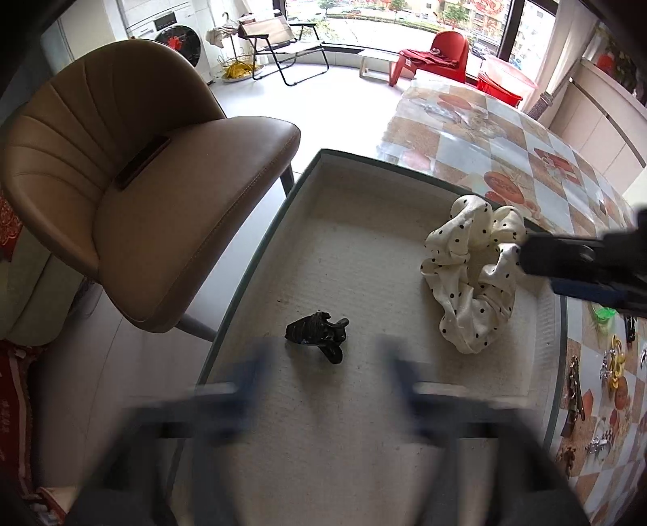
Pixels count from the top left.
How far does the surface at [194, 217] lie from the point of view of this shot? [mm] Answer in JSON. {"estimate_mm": 342}
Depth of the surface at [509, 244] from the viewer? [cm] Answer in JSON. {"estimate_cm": 11.9}
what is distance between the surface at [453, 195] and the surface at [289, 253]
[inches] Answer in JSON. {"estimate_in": 4.9}
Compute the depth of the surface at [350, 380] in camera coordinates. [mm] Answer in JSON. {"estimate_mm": 134}
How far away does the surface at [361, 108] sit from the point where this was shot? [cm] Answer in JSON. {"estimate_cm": 118.3}
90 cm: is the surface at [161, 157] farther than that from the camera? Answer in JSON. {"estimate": false}
